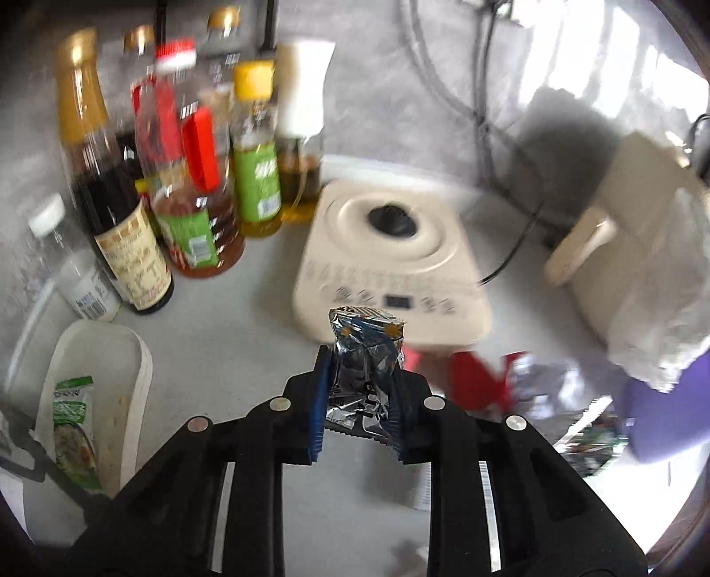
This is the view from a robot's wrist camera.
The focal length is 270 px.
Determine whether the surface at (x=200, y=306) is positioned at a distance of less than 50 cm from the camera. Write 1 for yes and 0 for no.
1
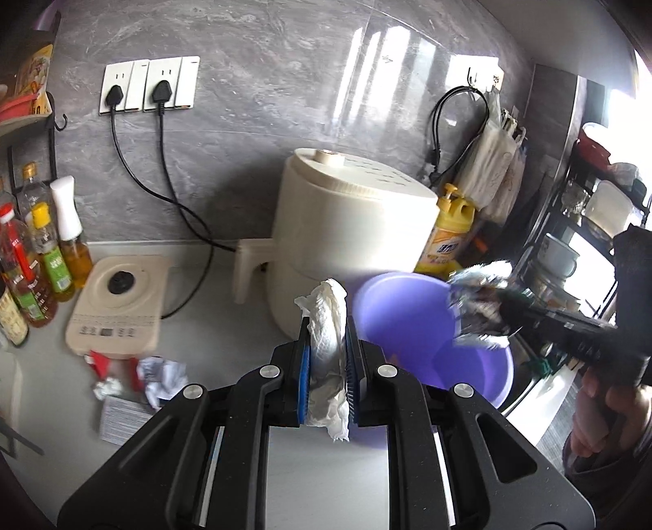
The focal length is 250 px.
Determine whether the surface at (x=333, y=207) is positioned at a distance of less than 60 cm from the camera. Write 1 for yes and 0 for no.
1
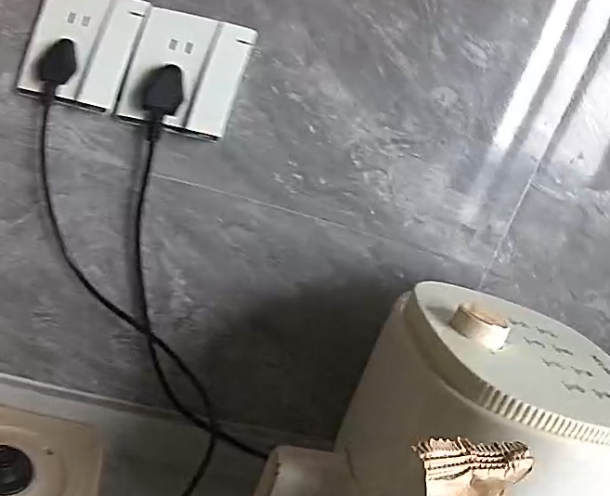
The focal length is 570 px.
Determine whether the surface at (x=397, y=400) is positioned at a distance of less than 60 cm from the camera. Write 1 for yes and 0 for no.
1
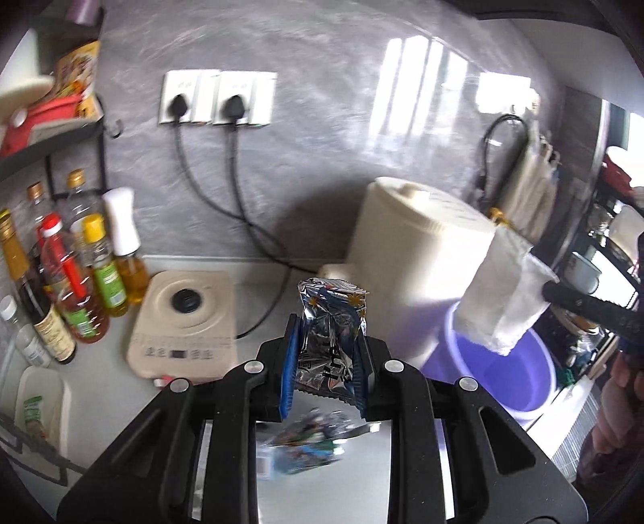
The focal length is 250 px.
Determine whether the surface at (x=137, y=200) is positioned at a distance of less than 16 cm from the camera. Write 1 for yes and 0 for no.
0
